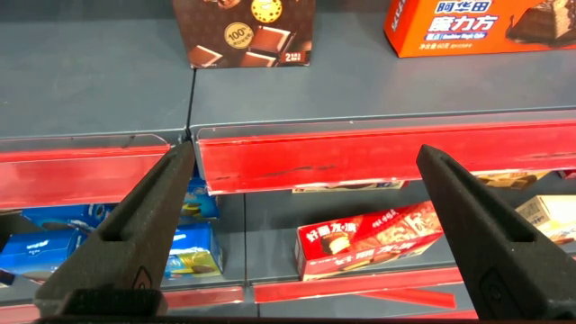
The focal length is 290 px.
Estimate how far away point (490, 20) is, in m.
0.210
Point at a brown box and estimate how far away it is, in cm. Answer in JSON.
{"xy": [240, 32], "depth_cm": 20.0}
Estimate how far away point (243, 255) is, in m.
0.544
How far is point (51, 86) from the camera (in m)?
0.211
